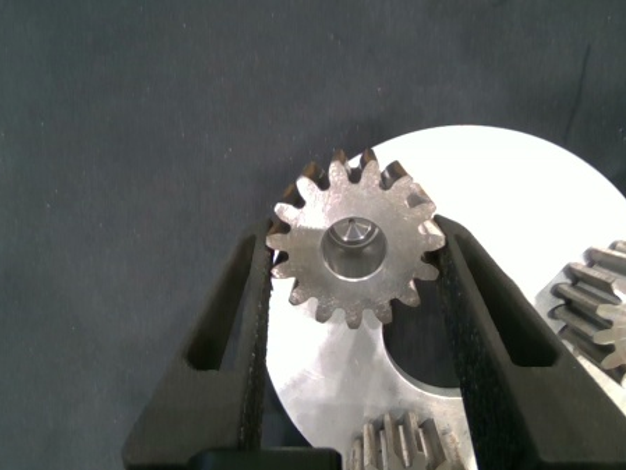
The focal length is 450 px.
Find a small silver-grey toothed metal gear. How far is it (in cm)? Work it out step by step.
Position in the image: (403, 455)
Edges: (351, 450), (455, 448)
Apparent size = √((455 - 351)² + (450 - 448)²) = 104 px
Actual size ≈ 3.5 cm
Depth = focal length · actual size / apparent size = 450 · 3.5 / 104 = 15.1 cm
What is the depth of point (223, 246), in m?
0.165
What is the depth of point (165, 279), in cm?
17.0
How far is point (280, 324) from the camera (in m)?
0.161
